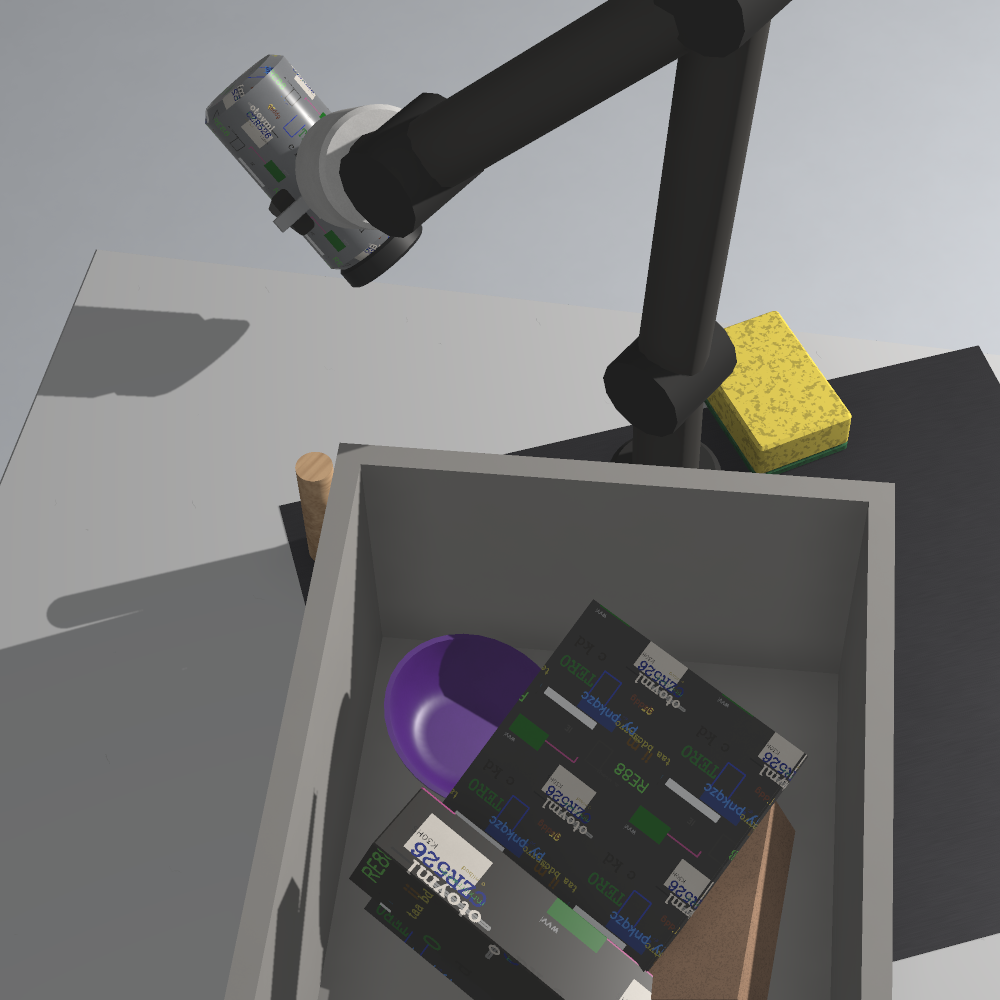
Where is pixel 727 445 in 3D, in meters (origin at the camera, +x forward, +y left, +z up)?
(1.385, -0.146, 0.035)

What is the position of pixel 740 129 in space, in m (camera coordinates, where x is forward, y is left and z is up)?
(1.070, -0.119, 0.184)

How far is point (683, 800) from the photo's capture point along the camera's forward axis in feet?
3.407

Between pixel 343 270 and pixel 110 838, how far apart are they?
39.6 centimetres

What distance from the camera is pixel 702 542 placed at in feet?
3.892

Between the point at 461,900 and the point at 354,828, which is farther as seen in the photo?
the point at 354,828

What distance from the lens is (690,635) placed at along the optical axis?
1.259 m

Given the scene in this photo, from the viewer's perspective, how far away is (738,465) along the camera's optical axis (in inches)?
54.12

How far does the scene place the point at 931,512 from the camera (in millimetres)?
1347

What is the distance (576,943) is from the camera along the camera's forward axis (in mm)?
1020

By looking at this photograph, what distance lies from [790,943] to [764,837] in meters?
0.145

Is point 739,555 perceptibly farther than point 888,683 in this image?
Yes

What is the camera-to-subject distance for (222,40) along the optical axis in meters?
2.659

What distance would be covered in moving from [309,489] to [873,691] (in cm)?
37.7

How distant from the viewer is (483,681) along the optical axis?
3.907 ft

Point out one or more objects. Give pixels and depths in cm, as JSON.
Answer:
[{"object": "sponge", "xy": [777, 400], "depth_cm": 136.3}]

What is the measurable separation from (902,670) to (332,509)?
1.197 ft

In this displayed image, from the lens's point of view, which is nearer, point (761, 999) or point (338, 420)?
point (761, 999)
